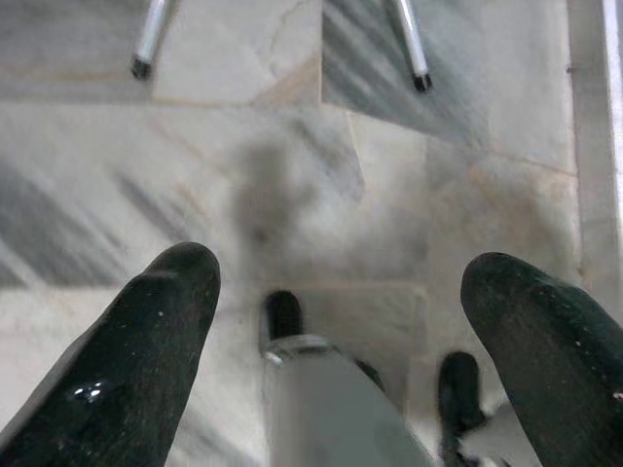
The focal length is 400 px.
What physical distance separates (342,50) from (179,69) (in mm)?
288

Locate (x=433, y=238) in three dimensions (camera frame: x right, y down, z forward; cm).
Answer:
(21.2, 1.1, 70.7)

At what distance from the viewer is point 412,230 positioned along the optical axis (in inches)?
27.66

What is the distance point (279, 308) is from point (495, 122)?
1.764 ft

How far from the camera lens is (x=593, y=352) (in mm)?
61

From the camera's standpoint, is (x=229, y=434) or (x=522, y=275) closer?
(x=522, y=275)

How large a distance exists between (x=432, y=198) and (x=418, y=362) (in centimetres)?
28.8

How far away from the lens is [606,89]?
0.692 m

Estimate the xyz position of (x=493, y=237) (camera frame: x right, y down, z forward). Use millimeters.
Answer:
(328, 9, 727)

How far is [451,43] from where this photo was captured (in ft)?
2.486

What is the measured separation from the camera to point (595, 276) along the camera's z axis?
685 mm

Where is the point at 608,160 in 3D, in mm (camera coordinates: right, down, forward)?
(504, -125, 675)

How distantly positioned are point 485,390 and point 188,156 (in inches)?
24.29

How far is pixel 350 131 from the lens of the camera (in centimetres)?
70.6

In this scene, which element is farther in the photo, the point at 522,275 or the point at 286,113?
the point at 286,113

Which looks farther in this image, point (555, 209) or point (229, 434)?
point (555, 209)

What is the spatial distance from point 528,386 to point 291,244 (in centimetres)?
60.1

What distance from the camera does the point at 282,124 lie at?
69.0cm

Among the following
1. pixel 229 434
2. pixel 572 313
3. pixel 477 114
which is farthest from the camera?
pixel 477 114

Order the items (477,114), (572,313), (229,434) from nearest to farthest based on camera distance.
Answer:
1. (572,313)
2. (229,434)
3. (477,114)

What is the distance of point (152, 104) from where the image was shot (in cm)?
66.1

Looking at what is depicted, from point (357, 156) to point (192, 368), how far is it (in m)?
0.648

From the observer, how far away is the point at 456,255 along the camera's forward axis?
71.0 centimetres
